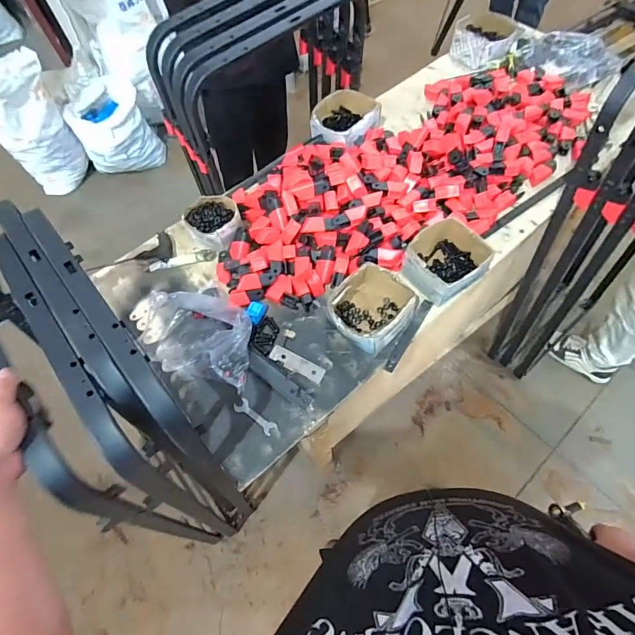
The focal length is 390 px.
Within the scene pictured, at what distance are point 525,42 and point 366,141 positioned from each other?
816 millimetres

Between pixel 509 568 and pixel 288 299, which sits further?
pixel 288 299

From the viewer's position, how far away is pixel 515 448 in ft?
4.619

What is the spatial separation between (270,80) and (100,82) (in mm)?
1306

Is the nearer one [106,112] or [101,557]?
[101,557]

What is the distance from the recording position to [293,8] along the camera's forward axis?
0.849 meters

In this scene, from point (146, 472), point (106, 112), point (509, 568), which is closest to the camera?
point (509, 568)

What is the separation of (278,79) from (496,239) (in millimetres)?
1060

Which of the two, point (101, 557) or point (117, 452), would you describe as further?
point (101, 557)

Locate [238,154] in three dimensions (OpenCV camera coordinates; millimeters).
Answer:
(-320, -659, 1575)

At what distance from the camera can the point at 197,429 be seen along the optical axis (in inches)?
23.18

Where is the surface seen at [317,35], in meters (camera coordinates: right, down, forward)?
(-0.001, -0.821, 1.135)

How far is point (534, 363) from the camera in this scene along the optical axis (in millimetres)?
1543

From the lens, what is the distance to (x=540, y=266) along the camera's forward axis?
1.113m

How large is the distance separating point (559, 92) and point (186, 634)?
6.659ft

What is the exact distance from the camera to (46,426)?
47.7 centimetres

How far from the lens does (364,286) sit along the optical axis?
867 millimetres

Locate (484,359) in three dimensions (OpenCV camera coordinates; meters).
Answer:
(0.682, 0.172, 1.584)

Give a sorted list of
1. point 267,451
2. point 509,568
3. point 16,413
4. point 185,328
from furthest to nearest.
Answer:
point 185,328, point 267,451, point 16,413, point 509,568

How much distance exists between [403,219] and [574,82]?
34.03 inches

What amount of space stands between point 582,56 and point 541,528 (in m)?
1.506

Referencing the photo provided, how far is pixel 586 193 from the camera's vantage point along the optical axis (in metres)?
0.876

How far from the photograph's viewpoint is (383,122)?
45.75 inches
